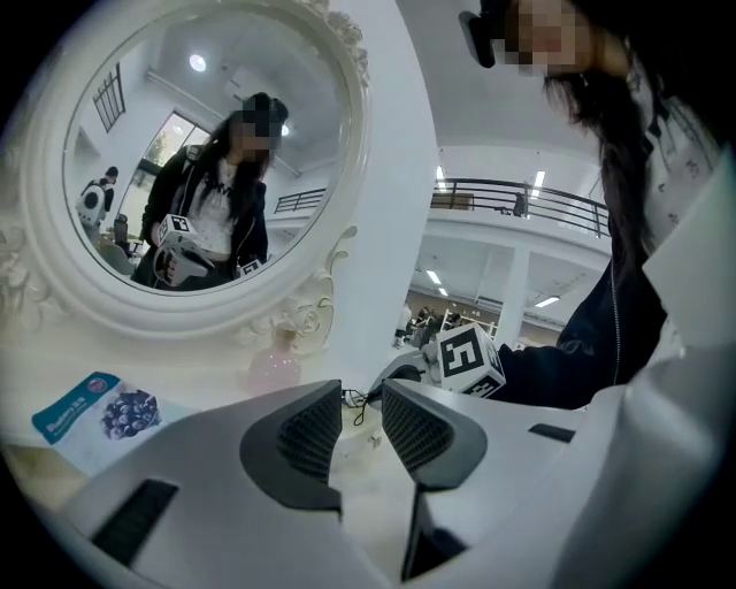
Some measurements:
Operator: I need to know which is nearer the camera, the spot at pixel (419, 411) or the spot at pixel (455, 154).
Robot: The spot at pixel (419, 411).
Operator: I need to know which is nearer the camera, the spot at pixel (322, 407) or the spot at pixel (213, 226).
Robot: The spot at pixel (322, 407).
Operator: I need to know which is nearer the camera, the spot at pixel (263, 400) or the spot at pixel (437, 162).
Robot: The spot at pixel (263, 400).
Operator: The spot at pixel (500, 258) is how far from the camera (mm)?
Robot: 2618 millimeters.
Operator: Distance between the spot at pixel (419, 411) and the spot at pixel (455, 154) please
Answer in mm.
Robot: 5834 millimeters.
